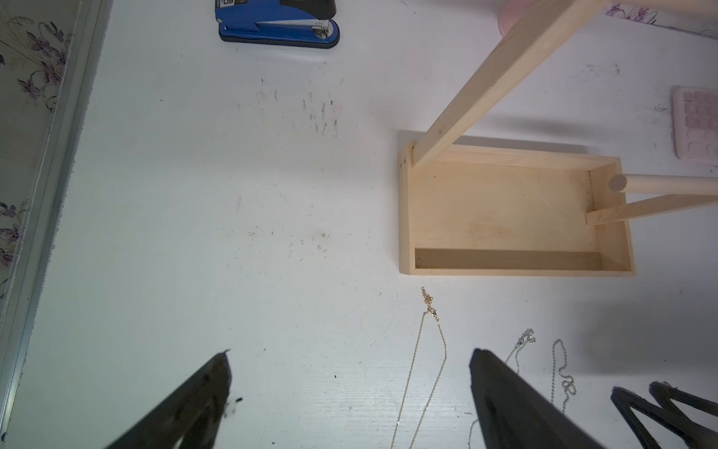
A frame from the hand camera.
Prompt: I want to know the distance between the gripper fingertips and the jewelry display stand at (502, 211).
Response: Roughly 33.0 centimetres.

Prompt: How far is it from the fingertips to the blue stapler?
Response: 38.9 centimetres away.

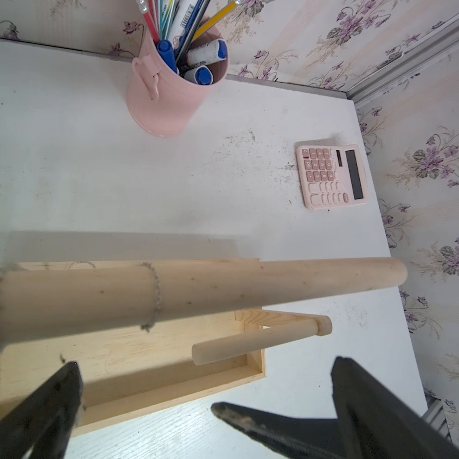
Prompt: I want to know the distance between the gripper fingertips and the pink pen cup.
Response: Roughly 27.3 centimetres.

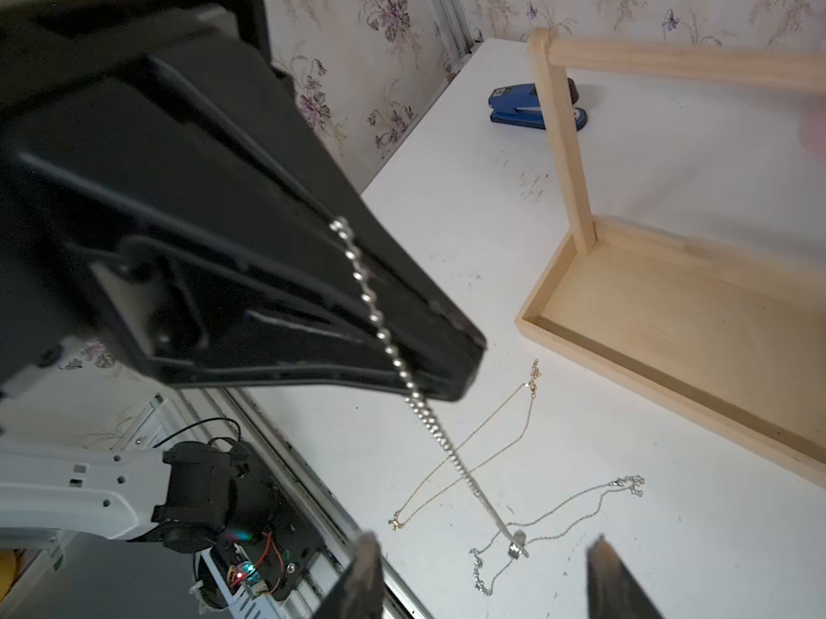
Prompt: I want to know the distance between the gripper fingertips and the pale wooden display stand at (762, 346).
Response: Roughly 40.9 centimetres.

